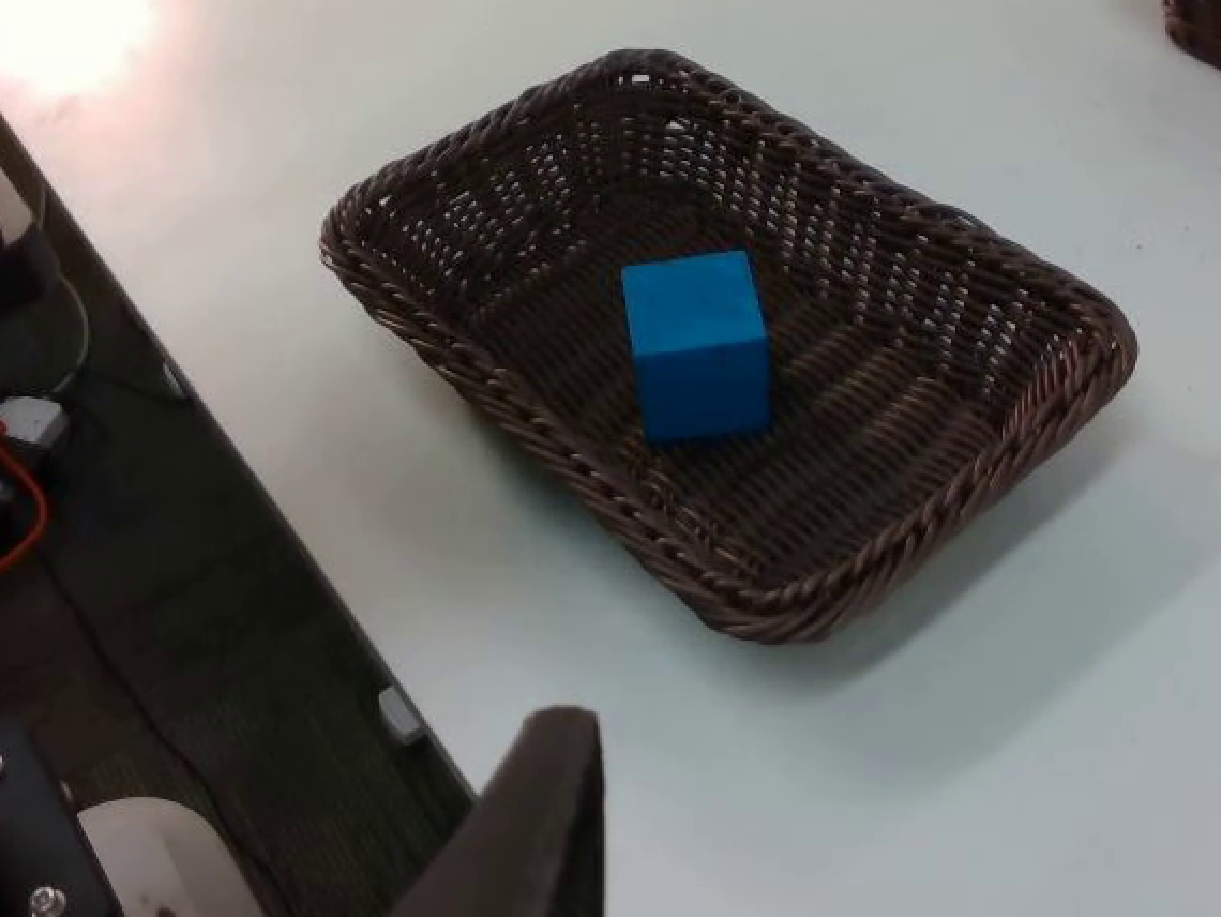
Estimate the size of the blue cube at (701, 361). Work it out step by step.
True size ≈ 6.9 cm
Edge pixels: (687, 257), (712, 435)
Size in pixels = sqrt((712 - 687)^2 + (435 - 257)^2) = 180 px
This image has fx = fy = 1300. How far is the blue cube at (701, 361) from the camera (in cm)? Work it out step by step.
Depth = focal length * true size / size in pixels = 1300 * 6.9 / 180 = 49.8 cm
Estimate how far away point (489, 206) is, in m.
0.584
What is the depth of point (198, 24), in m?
0.772
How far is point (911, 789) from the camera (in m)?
0.418
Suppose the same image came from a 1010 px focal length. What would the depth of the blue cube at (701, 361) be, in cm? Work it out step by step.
Depth = focal length * true size / size in pixels = 1010 * 6.9 / 180 = 38.7 cm
